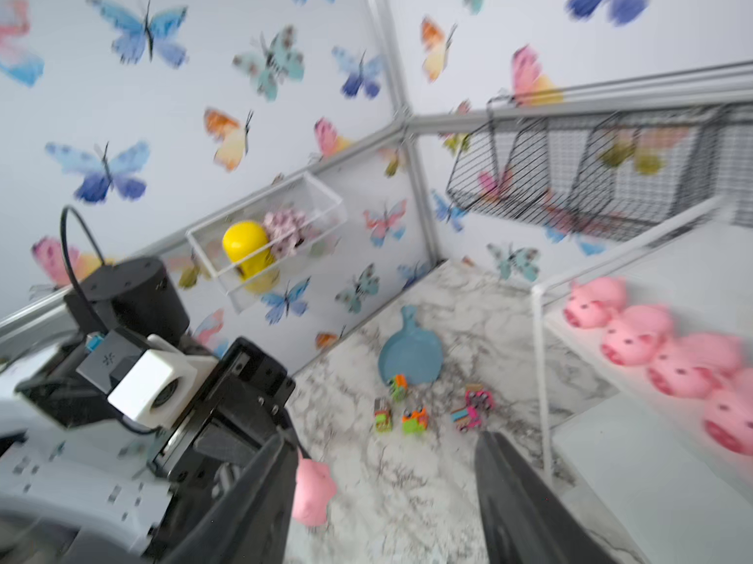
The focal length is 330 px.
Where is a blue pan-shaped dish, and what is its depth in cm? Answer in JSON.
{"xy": [412, 352], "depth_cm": 73.7}
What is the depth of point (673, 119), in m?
0.437
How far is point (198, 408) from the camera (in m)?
0.220
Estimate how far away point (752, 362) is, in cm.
19.9
